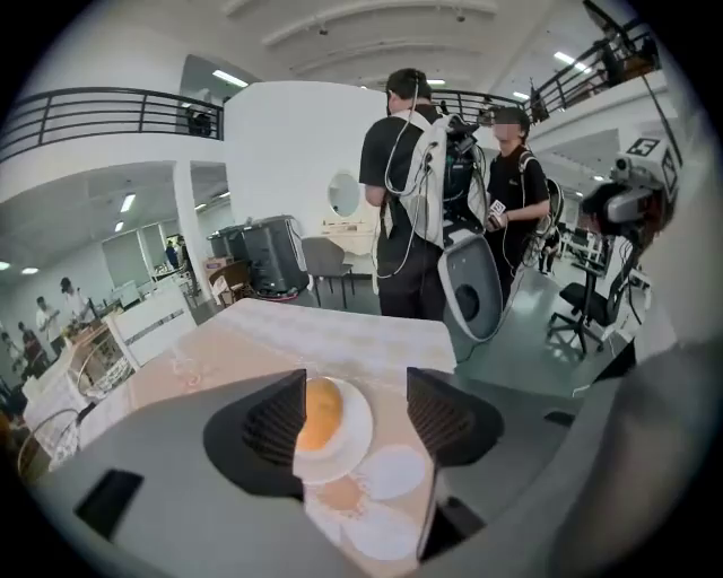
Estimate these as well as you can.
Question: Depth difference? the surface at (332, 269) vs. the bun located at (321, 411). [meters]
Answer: 1.43

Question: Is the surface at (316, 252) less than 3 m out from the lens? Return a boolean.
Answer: true

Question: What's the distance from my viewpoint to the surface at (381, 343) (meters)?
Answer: 0.33

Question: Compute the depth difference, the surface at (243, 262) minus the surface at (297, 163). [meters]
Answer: -0.34

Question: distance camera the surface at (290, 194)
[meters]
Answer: 2.23

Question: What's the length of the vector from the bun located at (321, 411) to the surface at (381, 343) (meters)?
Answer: 0.19

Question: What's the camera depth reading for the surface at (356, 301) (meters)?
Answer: 2.00

